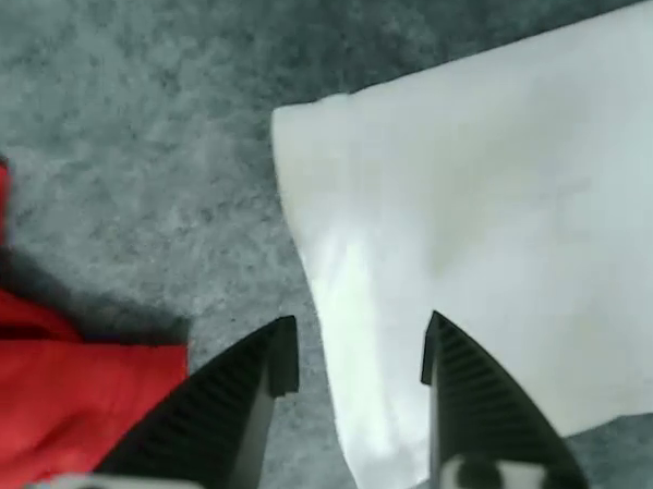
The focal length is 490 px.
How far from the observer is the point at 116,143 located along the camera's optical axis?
0.136 m

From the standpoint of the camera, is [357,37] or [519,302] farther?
[519,302]

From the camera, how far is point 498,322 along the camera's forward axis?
6.66 inches

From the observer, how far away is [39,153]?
0.445 ft

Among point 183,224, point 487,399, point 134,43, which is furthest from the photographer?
point 183,224

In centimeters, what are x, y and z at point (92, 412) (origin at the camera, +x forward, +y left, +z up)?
(13.7, 6.5, -4.7)

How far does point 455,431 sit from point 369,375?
0.302ft

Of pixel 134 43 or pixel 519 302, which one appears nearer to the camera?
pixel 134 43

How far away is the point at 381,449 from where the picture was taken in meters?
0.193

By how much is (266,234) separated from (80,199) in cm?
5.4

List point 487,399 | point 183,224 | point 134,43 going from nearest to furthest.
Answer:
point 487,399
point 134,43
point 183,224

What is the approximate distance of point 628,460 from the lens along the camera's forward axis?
8.04 inches

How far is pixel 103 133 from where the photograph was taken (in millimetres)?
135

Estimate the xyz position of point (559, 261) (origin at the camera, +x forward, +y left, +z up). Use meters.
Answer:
(0.160, -0.076, -0.006)

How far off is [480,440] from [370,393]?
0.329 feet

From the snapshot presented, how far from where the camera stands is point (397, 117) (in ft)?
0.452

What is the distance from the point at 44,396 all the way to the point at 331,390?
0.091m

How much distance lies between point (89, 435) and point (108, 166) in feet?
0.245

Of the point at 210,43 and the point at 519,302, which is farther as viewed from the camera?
the point at 519,302

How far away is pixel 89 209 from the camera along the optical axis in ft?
0.469

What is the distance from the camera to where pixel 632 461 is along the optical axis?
0.205 metres

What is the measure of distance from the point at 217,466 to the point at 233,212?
0.080 m

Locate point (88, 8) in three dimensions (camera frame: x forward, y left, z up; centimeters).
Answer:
(12.3, 5.9, 5.9)
